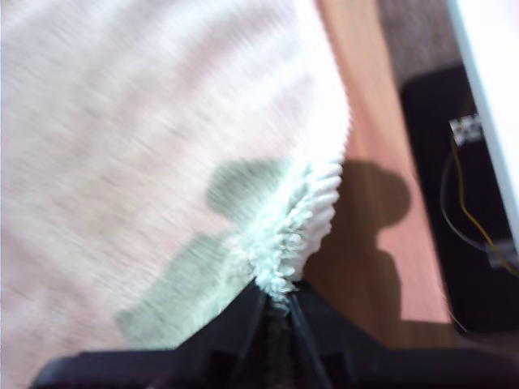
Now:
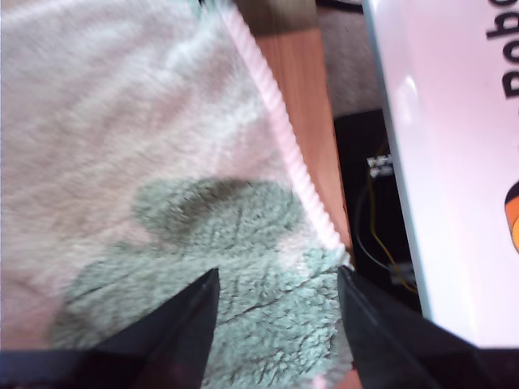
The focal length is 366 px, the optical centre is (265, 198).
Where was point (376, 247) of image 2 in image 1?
[467, 223]
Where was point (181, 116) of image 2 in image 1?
[209, 81]
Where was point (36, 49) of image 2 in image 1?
[61, 33]
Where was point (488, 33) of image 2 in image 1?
out of view
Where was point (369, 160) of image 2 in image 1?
[451, 123]
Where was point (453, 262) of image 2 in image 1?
out of view
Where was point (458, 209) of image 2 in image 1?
out of view
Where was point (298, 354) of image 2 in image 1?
hidden
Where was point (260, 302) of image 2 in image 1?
hidden
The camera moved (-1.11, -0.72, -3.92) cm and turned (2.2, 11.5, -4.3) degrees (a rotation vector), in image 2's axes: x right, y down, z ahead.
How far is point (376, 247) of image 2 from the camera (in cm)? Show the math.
Match in image 1: (467, 223)
Lens distortion: small
Without the rotation = (467, 223) rotated by (-2.2, -11.5, 4.3) degrees = (378, 246)
Shift in x = 378 - 376 = 2 px, too small to triangulate
Depth by eye: about 78.6 cm
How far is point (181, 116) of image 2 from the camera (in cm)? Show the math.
Match in image 1: (209, 81)
Lens distortion: small
Without the rotation = (209, 81) rotated by (-2.2, -11.5, 4.3) degrees = (141, 84)
Shift in x = 141 - 181 = -40 px
Pixels from centre = 141 - 265 = -124 px
Depth = (focal length * move right - pixels from centre * move ahead) / shift = (366 * (-1.11) - (-124) * (-3.92)) / (-40) = (-406.26 - 486.08) / (-40) = -892.34 / (-40) = 22.3 cm
